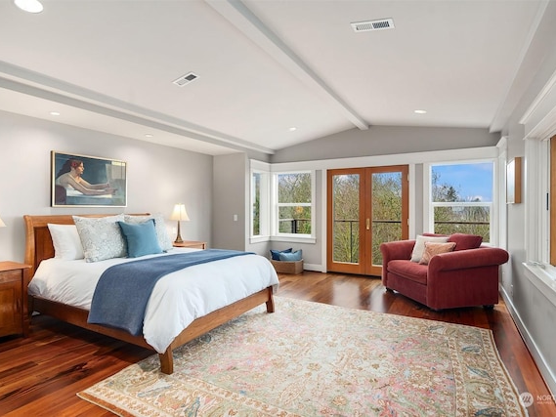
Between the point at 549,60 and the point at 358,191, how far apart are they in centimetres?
366

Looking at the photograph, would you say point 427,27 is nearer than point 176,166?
Yes

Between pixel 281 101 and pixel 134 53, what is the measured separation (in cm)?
192

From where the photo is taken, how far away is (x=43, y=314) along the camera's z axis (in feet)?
12.0

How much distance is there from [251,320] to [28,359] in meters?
1.91

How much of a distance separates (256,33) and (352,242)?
13.7 feet

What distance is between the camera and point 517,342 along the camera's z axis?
9.86ft

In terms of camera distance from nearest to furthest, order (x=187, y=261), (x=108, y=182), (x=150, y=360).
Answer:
(x=150, y=360) → (x=187, y=261) → (x=108, y=182)

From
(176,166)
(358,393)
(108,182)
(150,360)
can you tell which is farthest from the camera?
(176,166)

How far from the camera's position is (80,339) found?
3133 millimetres

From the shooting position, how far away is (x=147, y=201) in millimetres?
5022

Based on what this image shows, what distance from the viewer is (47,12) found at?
221 centimetres

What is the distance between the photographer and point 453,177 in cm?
521

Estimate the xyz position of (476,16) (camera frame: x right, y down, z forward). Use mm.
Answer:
(1288, -1250, 2213)

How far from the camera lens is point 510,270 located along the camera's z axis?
13.2 ft

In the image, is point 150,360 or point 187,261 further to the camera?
point 187,261

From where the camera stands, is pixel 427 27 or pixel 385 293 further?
pixel 385 293

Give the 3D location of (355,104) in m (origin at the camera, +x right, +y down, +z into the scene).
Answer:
(1.02, -1.39, 4.53)

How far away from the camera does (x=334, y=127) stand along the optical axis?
5761 mm

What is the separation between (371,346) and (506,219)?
2713 mm

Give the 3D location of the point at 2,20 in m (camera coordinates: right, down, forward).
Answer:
(-1.80, -1.23, 2.23)

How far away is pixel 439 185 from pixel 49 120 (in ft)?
17.5

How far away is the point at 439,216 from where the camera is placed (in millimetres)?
5297
